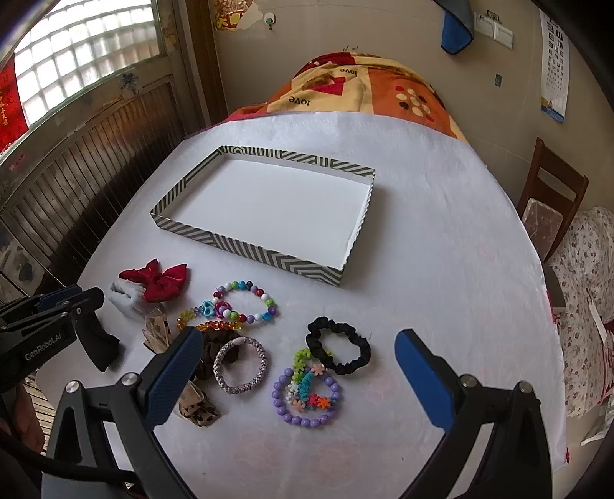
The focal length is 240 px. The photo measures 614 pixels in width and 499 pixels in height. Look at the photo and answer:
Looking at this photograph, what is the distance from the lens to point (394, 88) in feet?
1.611

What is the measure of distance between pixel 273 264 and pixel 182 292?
129 millimetres

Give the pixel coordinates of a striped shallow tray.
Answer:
[245, 241]

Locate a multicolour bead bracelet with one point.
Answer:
(250,303)

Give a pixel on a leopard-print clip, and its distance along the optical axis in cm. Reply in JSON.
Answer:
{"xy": [195, 411], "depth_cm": 19.0}

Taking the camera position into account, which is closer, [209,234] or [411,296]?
[411,296]

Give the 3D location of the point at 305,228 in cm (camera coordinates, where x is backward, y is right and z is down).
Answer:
(-33.9, 1.3, -5.0)

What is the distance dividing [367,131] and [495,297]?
15.98 inches

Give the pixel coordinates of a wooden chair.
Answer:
[553, 191]

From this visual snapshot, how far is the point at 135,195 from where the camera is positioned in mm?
432

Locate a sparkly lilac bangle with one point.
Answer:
(240, 364)

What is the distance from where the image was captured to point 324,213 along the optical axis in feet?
1.167

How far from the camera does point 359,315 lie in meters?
0.259

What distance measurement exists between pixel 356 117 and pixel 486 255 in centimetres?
39.1

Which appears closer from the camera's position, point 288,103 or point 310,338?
point 310,338

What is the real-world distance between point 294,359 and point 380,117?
51.5cm

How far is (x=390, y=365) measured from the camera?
22.2cm

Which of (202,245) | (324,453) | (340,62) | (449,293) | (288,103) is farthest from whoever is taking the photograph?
(340,62)

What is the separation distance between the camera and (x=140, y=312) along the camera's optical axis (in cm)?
23.6

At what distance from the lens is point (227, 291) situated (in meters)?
0.285

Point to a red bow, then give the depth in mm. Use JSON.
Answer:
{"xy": [159, 282], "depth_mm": 273}

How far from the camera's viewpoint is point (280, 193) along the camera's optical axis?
0.390 metres

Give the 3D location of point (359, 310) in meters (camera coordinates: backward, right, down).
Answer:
(-0.263, 0.073, 0.056)
